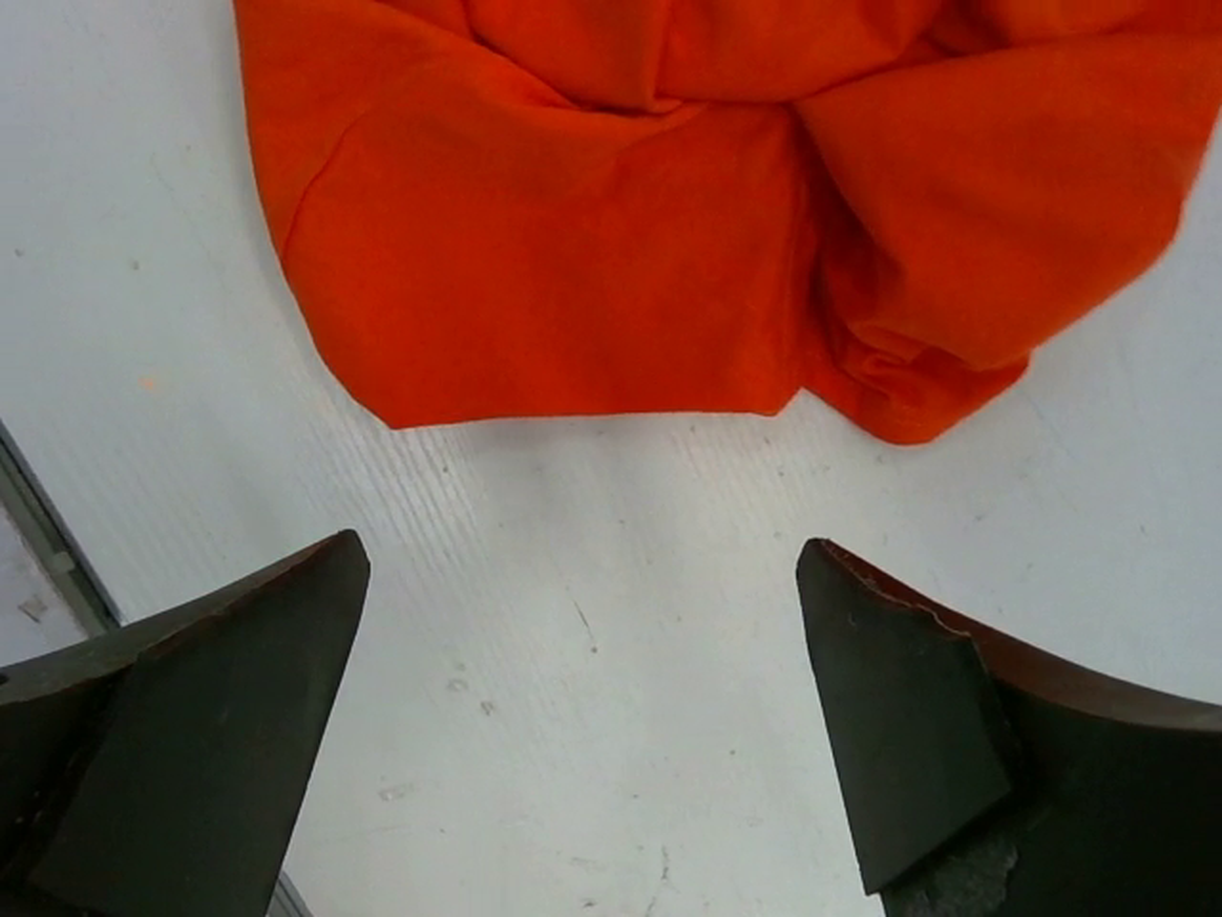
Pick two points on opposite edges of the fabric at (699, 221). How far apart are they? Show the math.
Actual span ≈ 26.6 cm
Edges: (270, 221), (1177, 221)
Span in pixels = 1177 − 270 = 907 px
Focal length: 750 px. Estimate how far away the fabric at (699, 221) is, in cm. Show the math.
Distance = focal length × actual span / span in pixels = 750 × 26.6 / 907 = 22.0 cm
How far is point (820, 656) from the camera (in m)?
0.138
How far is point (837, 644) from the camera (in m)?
0.128
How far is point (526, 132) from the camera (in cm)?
21.5
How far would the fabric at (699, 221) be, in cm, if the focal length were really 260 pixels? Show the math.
Distance = focal length × actual span / span in pixels = 260 × 26.6 / 907 = 7.6 cm
